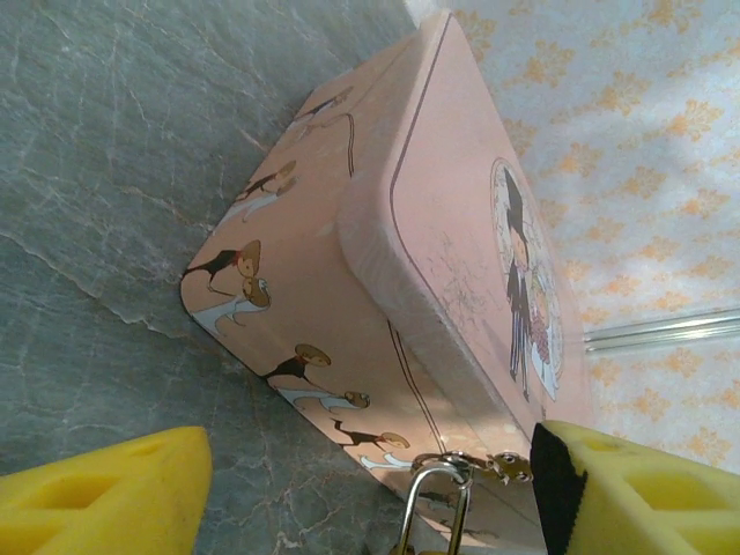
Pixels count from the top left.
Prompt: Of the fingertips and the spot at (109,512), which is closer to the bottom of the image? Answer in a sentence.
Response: The spot at (109,512) is closer to the bottom edge than the fingertips.

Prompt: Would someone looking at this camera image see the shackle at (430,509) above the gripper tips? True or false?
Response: False.

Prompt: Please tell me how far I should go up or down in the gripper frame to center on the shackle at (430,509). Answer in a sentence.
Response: In gripper coordinates, the vertical correction needed to align with the shackle at (430,509) is 13.9 cm down.

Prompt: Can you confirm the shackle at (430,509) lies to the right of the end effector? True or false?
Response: true

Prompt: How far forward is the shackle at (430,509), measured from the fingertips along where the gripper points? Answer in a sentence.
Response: To be level with the shackle at (430,509), the gripper must still advance 9.2 cm.

